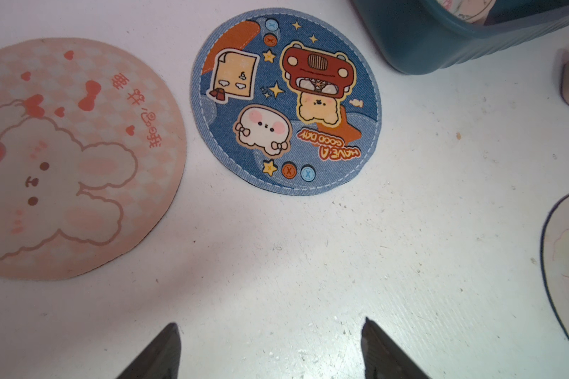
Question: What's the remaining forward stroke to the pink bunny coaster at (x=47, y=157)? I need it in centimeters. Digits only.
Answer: 11.0

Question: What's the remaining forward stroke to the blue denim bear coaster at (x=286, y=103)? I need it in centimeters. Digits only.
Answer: 17.4

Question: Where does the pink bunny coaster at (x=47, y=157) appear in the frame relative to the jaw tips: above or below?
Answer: above

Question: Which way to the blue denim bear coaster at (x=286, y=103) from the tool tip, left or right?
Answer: right

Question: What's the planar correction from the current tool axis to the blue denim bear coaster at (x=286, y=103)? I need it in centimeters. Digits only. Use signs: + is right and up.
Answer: (1.7, 6.4)

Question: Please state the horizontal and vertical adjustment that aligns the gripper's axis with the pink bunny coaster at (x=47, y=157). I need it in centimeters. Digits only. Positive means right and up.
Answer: (-16.4, 3.5)

